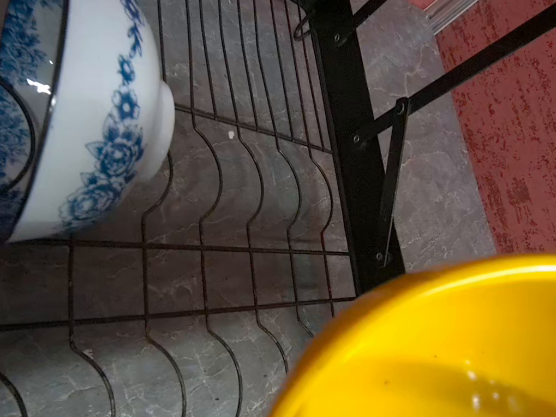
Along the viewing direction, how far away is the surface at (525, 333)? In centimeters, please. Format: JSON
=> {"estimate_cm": 9.3}
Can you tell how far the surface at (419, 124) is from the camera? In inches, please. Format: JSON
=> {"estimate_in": 20.5}
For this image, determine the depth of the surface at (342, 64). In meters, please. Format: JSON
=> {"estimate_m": 0.343}
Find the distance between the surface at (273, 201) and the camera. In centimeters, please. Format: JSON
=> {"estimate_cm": 30.7}
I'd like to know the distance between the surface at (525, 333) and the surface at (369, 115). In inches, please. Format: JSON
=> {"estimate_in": 9.5}
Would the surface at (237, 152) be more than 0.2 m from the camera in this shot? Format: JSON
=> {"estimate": true}
